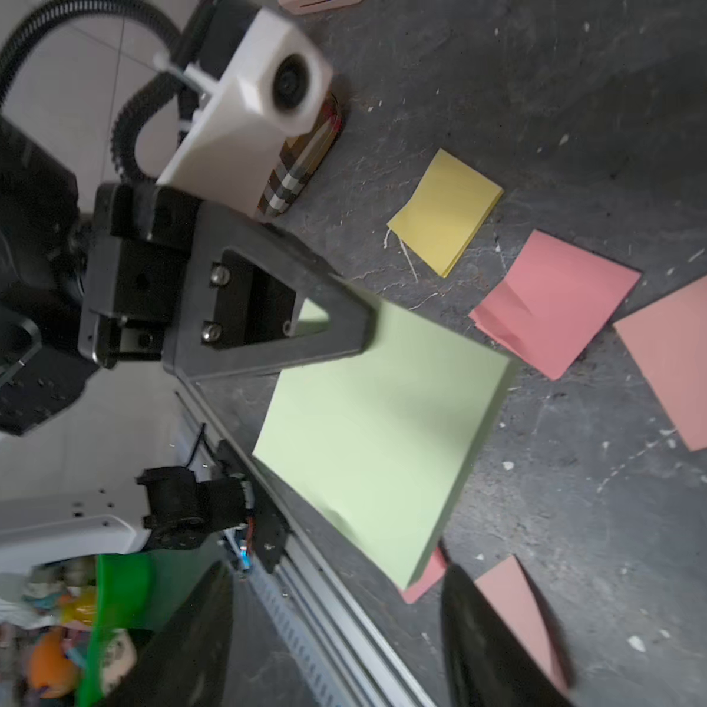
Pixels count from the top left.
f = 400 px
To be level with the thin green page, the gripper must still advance five centimetres.
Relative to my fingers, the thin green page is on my right.
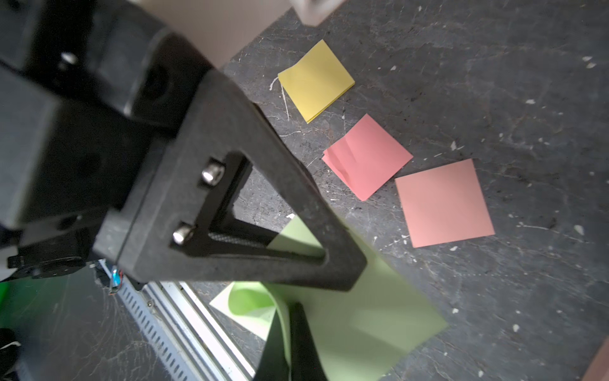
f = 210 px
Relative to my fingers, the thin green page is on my right.
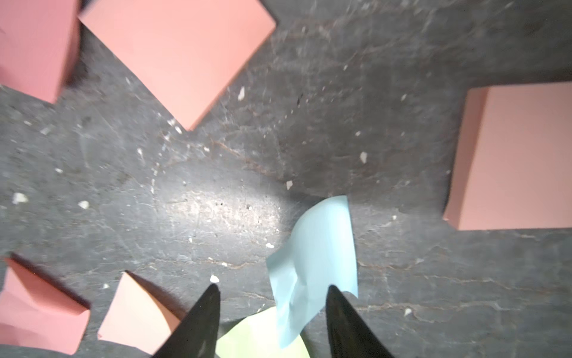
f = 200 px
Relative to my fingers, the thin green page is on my left.
